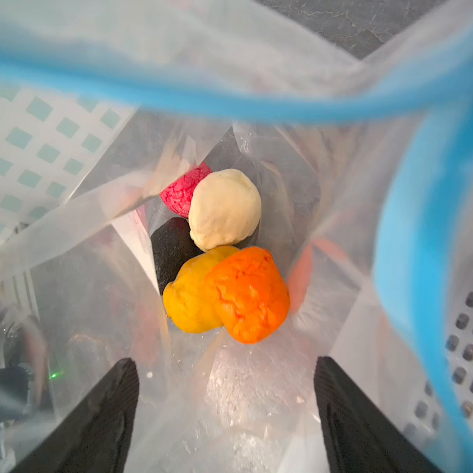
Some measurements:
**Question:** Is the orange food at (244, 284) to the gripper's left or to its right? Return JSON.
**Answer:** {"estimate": "right"}

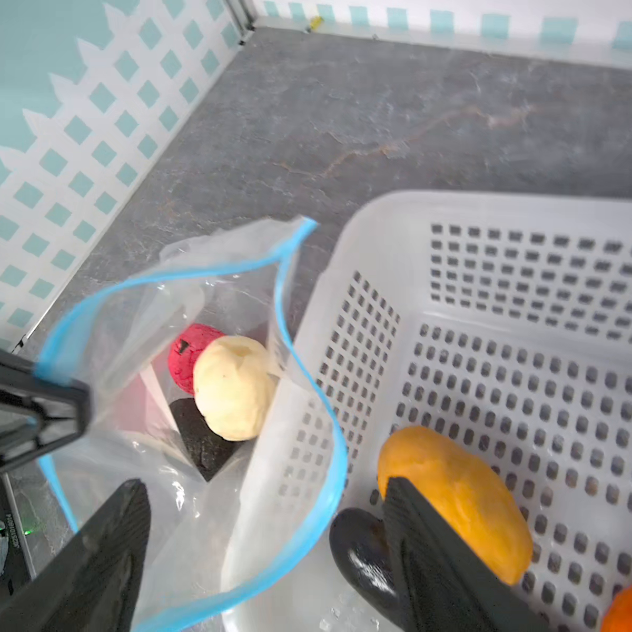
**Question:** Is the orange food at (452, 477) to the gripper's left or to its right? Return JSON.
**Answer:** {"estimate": "right"}

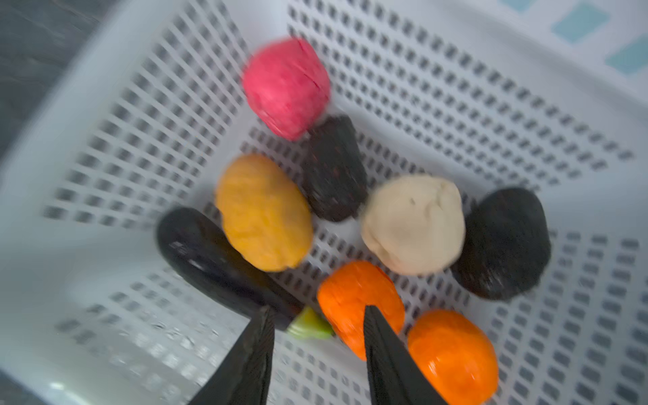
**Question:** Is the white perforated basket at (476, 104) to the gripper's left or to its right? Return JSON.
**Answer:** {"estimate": "right"}

